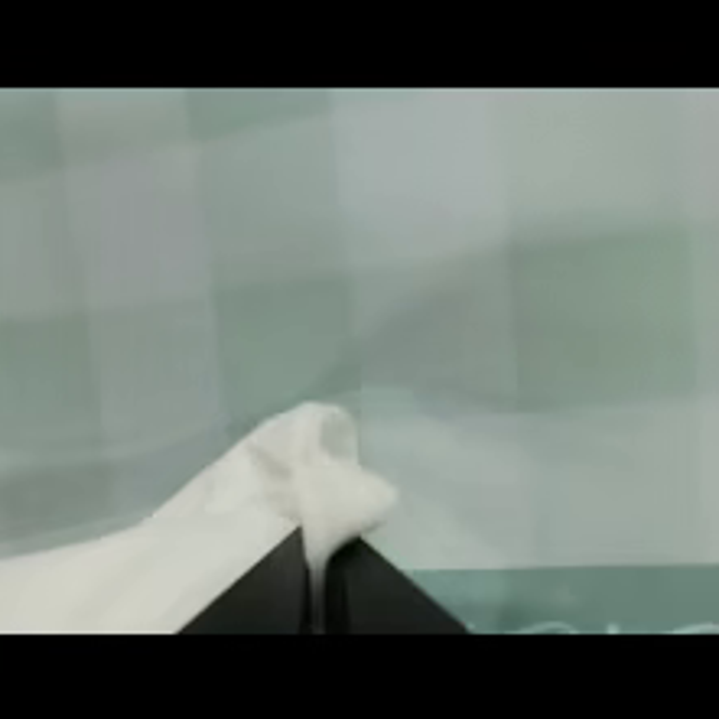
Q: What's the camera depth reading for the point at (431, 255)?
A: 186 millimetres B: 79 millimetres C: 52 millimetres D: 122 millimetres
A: A: 186 millimetres
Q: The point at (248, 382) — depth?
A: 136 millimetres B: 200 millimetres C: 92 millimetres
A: B: 200 millimetres
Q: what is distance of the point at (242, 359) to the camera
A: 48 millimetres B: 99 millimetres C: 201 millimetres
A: C: 201 millimetres
